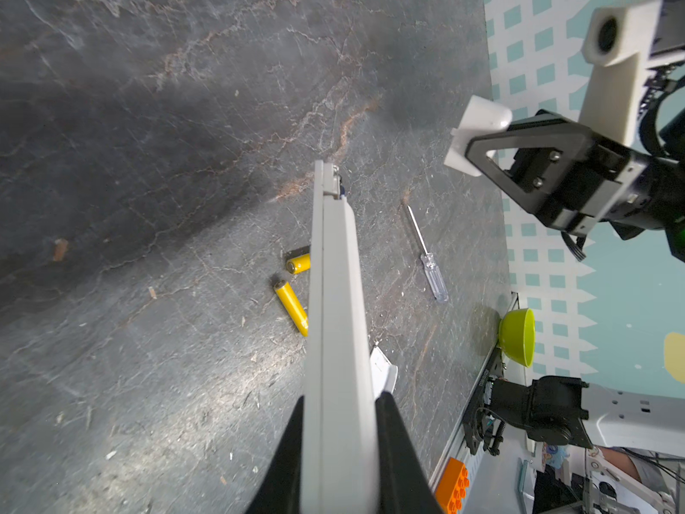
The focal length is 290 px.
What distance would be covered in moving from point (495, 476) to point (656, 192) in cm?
57.3

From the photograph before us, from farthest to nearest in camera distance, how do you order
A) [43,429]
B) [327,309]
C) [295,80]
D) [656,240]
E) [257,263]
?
[656,240]
[295,80]
[257,263]
[43,429]
[327,309]

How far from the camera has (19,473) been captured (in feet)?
0.377

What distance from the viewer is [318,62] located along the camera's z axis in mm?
229

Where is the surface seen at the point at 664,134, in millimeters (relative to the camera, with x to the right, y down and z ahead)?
(260, -93, 228)

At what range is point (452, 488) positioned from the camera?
0.386 m

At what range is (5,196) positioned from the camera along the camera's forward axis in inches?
4.33

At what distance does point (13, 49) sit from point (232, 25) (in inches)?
4.18

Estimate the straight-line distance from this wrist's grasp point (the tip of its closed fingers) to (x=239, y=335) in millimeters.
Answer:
107

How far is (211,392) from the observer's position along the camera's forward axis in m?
0.169

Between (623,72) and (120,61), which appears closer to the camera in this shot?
(120,61)

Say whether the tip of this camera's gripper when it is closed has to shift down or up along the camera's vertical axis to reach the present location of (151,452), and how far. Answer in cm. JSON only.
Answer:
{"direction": "down", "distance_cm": 4.3}

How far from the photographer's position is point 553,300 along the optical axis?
27.08 inches

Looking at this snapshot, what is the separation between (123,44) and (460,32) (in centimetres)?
50.5

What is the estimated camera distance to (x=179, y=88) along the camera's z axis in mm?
154

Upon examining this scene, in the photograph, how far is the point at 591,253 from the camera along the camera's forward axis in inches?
24.06

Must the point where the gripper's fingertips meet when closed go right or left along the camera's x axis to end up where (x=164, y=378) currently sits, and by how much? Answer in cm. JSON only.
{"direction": "left", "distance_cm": 9.2}

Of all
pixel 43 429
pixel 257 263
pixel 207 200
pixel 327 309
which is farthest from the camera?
pixel 257 263

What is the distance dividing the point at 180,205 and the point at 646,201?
0.346m

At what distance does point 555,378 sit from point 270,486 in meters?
0.544

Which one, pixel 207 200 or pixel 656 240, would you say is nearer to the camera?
pixel 207 200

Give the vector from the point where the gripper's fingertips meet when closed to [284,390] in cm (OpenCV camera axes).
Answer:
(-4.0, 4.0, 11.1)

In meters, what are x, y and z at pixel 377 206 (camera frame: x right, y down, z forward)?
(0.036, -0.049, 0.290)

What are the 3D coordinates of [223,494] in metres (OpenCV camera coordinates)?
(-0.071, 0.132, 0.175)

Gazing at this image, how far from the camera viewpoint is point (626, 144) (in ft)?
0.674

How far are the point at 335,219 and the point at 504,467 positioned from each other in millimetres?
767

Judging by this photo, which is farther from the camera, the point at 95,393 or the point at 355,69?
the point at 355,69
